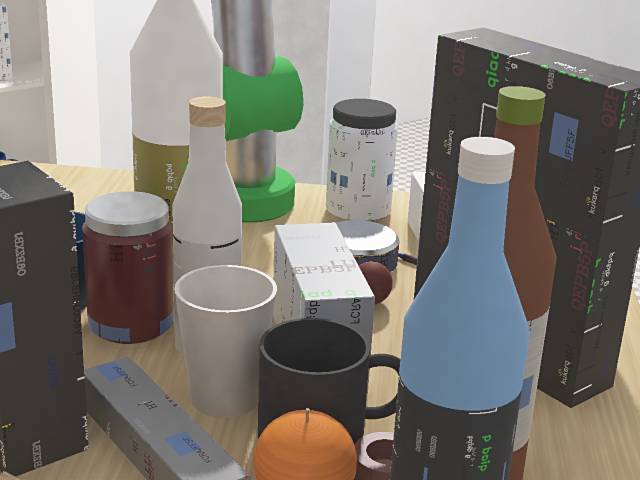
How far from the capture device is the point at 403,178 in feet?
12.77

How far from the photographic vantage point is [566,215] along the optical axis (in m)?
0.84

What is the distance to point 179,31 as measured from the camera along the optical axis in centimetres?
95.8

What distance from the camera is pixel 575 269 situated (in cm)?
84.9

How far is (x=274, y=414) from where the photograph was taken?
2.600ft

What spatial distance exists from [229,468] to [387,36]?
367.4 cm

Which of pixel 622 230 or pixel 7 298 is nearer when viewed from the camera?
pixel 7 298

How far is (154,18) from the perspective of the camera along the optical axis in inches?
37.95

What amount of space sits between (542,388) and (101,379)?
0.38 meters

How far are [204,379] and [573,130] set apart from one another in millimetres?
353

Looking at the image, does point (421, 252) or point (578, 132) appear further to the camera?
point (421, 252)

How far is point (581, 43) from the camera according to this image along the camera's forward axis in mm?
5071

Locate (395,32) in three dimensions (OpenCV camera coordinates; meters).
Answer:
(0.310, -0.851, 4.278)

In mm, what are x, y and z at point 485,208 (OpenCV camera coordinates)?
(93, -18, 584)

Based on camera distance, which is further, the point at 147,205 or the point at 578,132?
the point at 147,205

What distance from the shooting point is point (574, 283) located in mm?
853

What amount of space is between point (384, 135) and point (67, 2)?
0.98m
